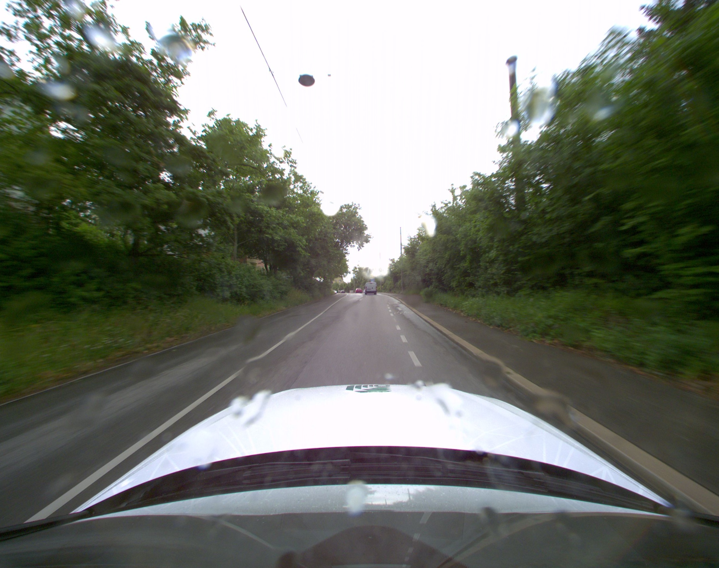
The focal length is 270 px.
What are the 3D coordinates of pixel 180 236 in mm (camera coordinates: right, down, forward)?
(-5773, -1422, 8457)

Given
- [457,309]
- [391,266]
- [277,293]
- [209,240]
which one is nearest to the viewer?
[209,240]

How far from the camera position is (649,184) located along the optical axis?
4325 millimetres

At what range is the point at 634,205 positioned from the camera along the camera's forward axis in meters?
5.23

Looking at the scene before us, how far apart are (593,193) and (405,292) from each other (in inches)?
1222

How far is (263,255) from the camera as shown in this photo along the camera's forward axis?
2226cm

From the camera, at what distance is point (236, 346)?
754cm

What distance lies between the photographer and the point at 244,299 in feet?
51.0

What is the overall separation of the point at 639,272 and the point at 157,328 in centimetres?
1256

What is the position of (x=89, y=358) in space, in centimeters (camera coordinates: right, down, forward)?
(-608, 165, 594)

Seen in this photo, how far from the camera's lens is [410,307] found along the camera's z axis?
16.4 metres

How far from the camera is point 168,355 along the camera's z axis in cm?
724

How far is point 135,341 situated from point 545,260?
11067mm

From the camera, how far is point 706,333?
3.74m

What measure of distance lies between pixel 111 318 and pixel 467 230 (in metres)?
13.2

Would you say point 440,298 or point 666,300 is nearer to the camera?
point 666,300

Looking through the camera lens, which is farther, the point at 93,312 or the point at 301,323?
the point at 301,323

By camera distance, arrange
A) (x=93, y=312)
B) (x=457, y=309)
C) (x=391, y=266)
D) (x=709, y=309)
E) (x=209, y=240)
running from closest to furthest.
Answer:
(x=709, y=309)
(x=93, y=312)
(x=209, y=240)
(x=457, y=309)
(x=391, y=266)

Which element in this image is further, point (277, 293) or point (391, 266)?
point (391, 266)

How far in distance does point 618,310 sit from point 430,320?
18.4 feet

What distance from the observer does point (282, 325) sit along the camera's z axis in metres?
11.5

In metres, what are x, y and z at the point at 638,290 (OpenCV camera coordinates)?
(5.64, 0.17, 5.54)

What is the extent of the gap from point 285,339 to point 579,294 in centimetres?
756
